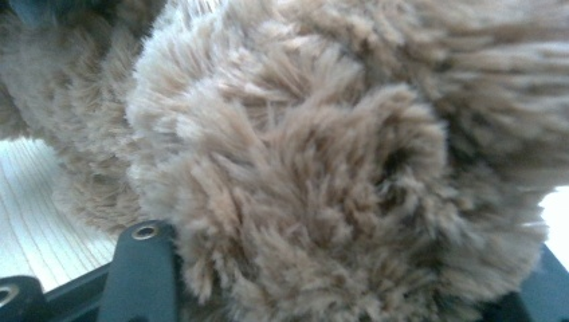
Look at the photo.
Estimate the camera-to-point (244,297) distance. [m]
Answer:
About 0.066 m
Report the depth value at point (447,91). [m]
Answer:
About 0.057 m
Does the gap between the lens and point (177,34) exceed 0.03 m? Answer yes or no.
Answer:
Yes
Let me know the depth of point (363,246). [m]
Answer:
About 0.063 m
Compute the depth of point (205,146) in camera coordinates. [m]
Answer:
About 0.069 m
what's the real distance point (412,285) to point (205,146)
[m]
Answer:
About 0.056 m
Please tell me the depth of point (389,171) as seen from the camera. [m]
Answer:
About 0.062 m
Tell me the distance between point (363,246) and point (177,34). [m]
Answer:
About 0.069 m
